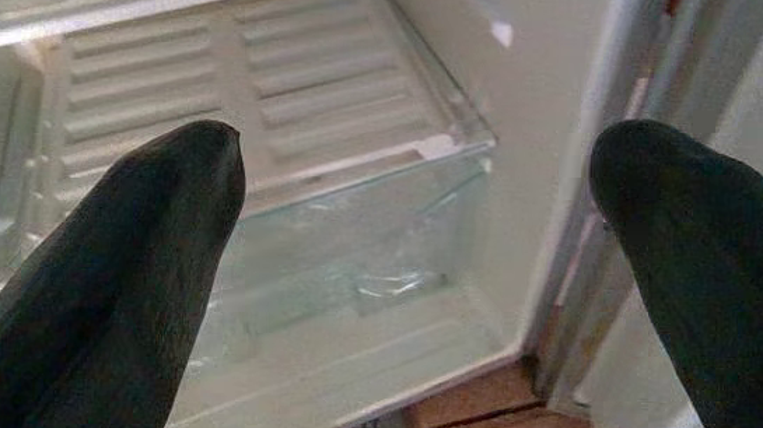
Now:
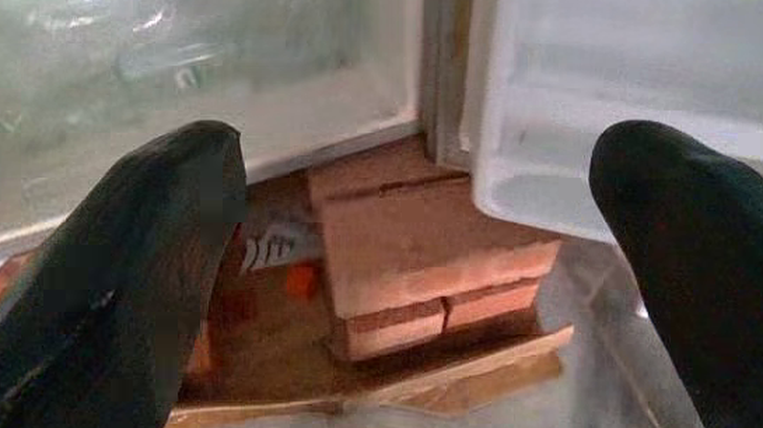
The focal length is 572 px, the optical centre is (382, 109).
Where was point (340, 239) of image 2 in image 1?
out of view
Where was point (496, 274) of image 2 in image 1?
out of view
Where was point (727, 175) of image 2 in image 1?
on the gripper
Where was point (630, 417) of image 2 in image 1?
out of view
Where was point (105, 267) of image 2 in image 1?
on the gripper
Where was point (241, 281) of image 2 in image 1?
out of view
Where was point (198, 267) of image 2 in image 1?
on the gripper
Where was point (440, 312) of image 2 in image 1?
out of view
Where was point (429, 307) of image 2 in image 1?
out of view
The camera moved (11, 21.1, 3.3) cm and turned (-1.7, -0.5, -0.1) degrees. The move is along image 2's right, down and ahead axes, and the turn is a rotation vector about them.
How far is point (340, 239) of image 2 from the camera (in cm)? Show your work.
Match in image 1: out of view, so can't triangulate
Estimated depth ~ 48.2 cm
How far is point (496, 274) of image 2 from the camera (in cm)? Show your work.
Match in image 1: out of view, so can't triangulate
Estimated depth ~ 49.7 cm
